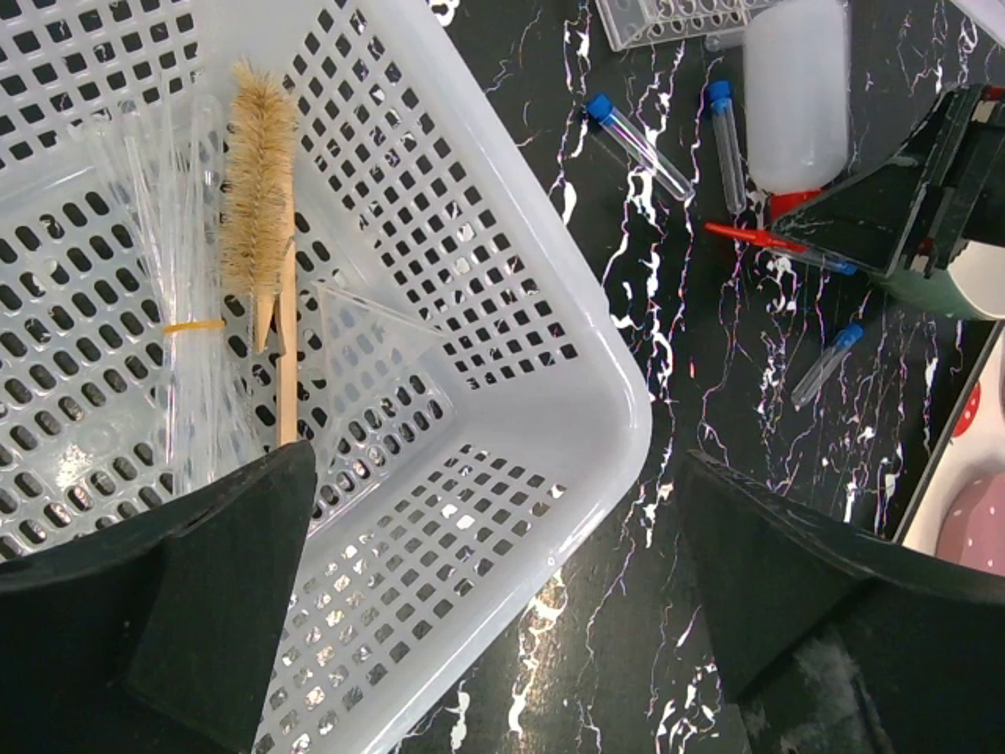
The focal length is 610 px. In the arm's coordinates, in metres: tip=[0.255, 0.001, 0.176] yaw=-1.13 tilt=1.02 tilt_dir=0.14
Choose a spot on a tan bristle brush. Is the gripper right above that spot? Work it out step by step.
Tan bristle brush: pixel (256, 234)
Spot straight below the gripper: (352, 448)
Gap right in the image ≈ -0.049 m
Gap up in the image ≈ 0.091 m
Image right, in the arm's axes = (cos(yaw), sin(yaw)) = (cos(-1.13), sin(-1.13)) = (0.427, -0.904)
Image up, in the arm's axes = (-sin(yaw), cos(yaw)) = (0.904, 0.427)
Move = gap right · image right + gap up · image up = -0.049 · (0.427, -0.904) + 0.091 · (0.904, 0.427) = (0.061, 0.083) m
Goal = tip + move = (0.255, 0.001) + (0.061, 0.083) = (0.316, 0.084) m
Length of the move = √(0.061² + 0.083²) = 0.103 m
Lined up (within 0.02 m)? 0.103 ≥ 0.02, so no
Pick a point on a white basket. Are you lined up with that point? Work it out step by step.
White basket: pixel (427, 219)
Spot straight below the gripper: (352, 448)
Gap right in the image ≈ 0.016 m
Gap up in the image ≈ 0.097 m
Image right, in the arm's axes = (cos(yaw), sin(yaw)) = (cos(-1.13), sin(-1.13)) = (0.427, -0.904)
Image up, in the arm's axes = (-sin(yaw), cos(yaw)) = (0.904, 0.427)
Move = gap right · image right + gap up · image up = 0.016 · (0.427, -0.904) + 0.097 · (0.904, 0.427) = (0.095, 0.027) m
Goal = tip + move = (0.255, 0.001) + (0.095, 0.027) = (0.350, 0.028) m
Length of the move = √(0.095² + 0.027²) = 0.099 m
Lined up (within 0.02 m)? 0.099 ≥ 0.02, so no
